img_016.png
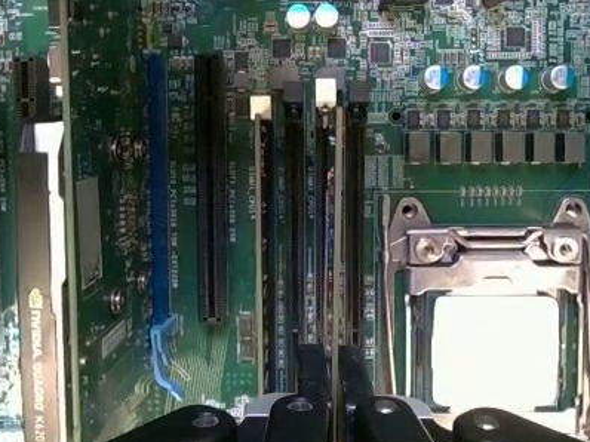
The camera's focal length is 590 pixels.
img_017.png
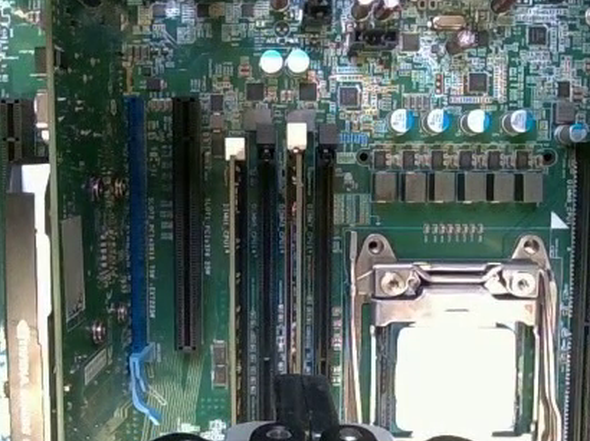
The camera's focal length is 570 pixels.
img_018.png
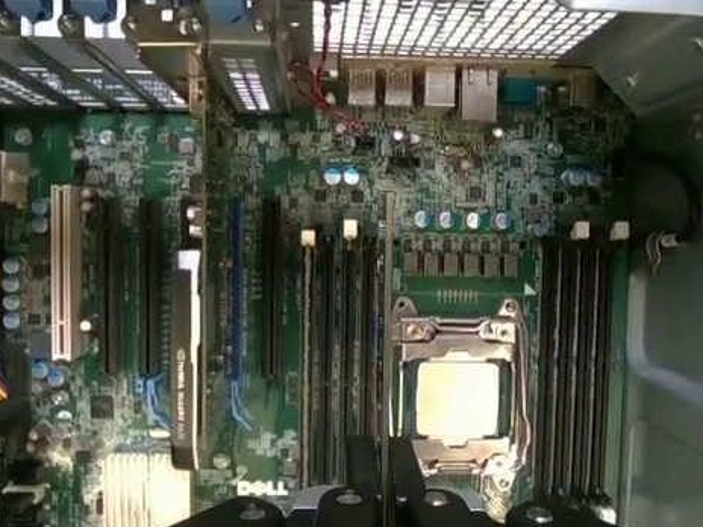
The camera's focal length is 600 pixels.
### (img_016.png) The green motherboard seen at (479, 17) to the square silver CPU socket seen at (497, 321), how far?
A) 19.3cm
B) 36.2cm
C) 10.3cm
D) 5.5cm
C

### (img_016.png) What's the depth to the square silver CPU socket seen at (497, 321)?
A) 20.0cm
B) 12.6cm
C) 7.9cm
A

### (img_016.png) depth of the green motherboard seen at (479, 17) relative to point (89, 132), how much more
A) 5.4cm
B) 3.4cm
A

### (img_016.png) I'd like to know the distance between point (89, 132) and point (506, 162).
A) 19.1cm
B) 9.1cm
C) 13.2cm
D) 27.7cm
C

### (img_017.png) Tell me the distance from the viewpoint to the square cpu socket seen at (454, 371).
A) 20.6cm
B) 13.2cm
A

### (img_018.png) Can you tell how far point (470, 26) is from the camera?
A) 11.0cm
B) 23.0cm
B

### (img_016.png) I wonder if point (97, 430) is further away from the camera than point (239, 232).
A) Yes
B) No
B

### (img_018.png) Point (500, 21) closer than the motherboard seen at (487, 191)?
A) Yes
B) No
A

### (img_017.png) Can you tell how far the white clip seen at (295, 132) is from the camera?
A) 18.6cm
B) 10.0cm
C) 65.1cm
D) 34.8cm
A

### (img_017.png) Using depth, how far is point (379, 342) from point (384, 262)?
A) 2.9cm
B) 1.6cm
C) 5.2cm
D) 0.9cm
A

